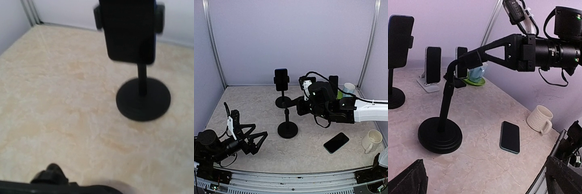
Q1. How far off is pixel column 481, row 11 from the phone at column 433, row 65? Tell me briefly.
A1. Approximately 0.511 meters.

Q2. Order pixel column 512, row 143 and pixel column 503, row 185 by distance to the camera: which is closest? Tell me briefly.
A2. I'd say pixel column 503, row 185.

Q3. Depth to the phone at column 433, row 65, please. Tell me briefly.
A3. Close to 0.531 meters.

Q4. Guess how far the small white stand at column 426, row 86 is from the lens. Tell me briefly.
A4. About 0.558 meters from the camera.

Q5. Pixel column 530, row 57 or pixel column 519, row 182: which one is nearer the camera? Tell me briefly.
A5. pixel column 530, row 57

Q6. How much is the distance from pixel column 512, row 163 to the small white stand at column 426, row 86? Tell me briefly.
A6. My estimate is 0.440 meters.

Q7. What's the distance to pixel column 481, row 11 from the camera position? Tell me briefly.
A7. Pixel column 481, row 11 sits about 0.781 meters away.

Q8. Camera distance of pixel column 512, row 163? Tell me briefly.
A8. The depth is 0.396 meters.

